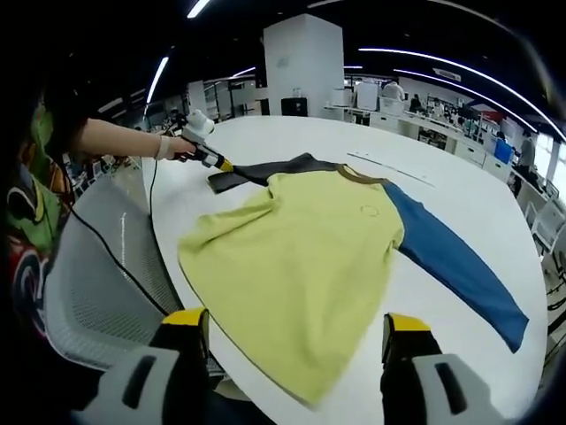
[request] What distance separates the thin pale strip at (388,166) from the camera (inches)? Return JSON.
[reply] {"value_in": 18.7}
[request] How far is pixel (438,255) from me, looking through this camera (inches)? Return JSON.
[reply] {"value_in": 8.7}
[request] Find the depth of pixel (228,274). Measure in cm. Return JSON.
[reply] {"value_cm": 22.9}
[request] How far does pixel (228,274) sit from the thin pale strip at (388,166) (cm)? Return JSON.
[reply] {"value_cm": 49.8}
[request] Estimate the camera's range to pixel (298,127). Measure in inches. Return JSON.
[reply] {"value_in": 36.3}
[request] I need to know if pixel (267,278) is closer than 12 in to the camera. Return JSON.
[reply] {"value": true}
